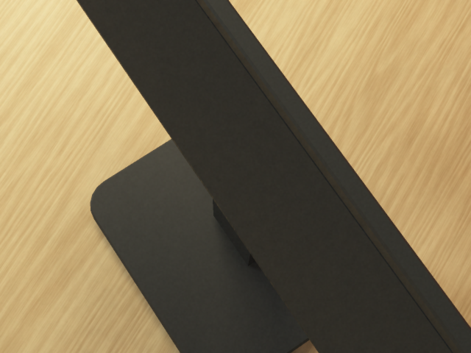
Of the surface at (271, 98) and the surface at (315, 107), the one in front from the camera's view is the surface at (271, 98).
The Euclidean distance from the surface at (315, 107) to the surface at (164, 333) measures 0.251 m.
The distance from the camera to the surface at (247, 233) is 0.553 m.
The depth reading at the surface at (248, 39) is 0.309 m.
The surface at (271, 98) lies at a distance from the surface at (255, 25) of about 0.516 m.
